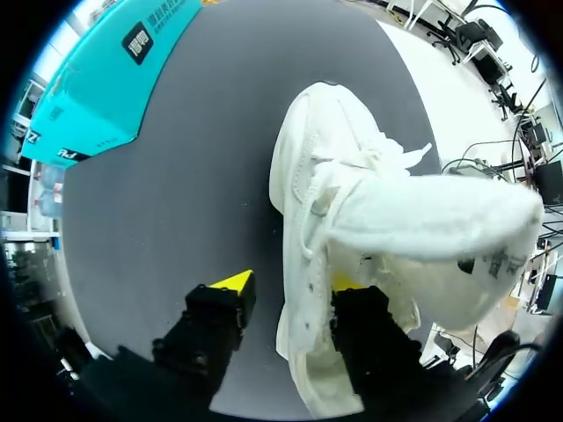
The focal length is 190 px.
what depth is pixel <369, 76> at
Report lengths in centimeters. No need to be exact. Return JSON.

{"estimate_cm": 19}

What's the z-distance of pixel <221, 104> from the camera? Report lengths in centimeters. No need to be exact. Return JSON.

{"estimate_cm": 18}

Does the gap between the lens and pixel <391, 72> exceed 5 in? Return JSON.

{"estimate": true}

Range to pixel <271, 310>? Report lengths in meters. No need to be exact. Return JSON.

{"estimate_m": 0.17}

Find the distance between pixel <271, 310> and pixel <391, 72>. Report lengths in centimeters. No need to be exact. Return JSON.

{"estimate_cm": 36}

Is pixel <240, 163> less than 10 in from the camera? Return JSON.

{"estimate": true}

